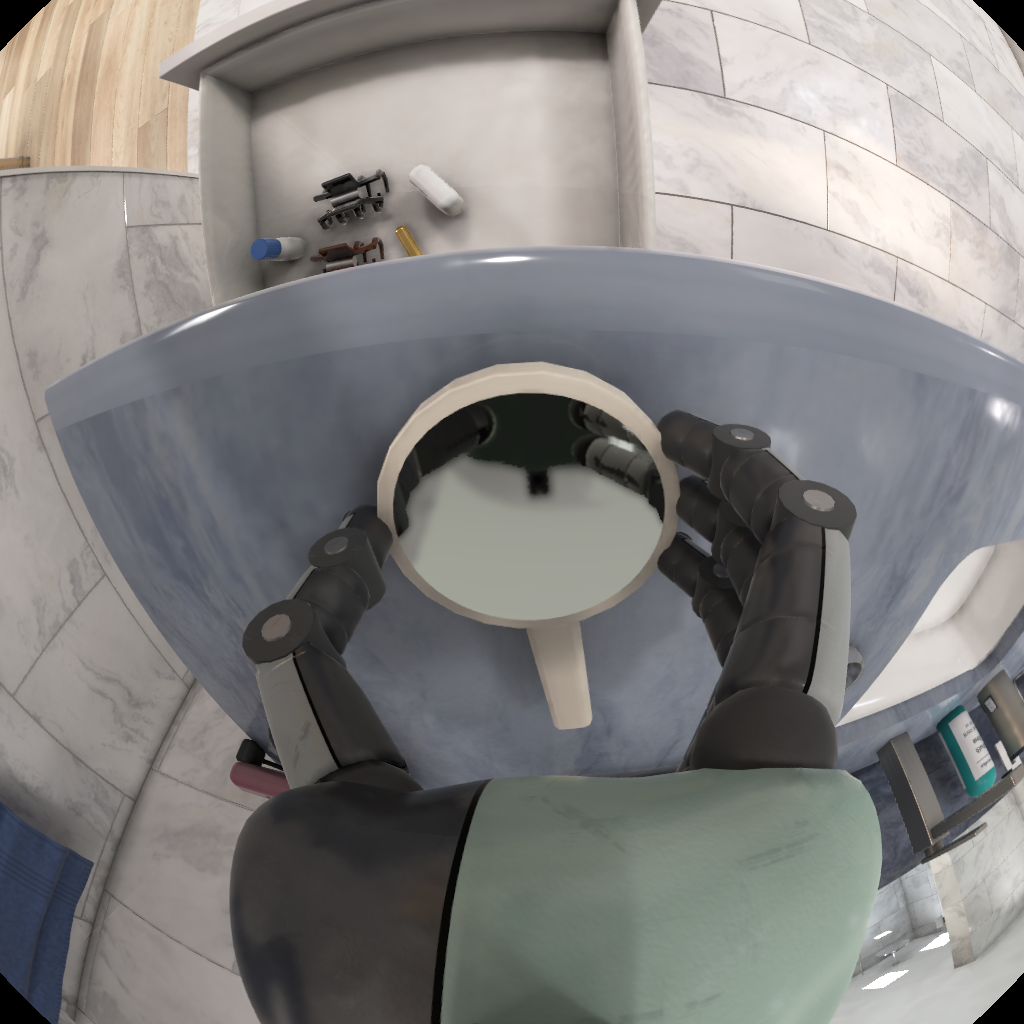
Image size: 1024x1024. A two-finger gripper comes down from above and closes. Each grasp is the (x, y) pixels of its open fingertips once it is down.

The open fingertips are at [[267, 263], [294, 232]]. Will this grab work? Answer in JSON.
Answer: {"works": true}

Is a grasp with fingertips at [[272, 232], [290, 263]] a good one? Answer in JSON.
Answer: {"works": true}

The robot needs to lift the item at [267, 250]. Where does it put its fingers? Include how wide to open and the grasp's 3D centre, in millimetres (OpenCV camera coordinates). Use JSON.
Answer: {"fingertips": [[276, 267], [285, 229]], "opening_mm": 34, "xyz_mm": [-192, -219, 259]}

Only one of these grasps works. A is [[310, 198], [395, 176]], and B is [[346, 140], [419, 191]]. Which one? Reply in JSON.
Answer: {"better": "A", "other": "blocked"}

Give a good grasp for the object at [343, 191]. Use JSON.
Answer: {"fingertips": [[316, 180], [388, 228]]}

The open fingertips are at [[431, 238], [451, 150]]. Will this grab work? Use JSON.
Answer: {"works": true}

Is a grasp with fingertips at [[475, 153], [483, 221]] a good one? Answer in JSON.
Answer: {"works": false, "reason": "slips"}

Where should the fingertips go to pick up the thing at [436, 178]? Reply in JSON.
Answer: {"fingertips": [[421, 210], [459, 176]]}

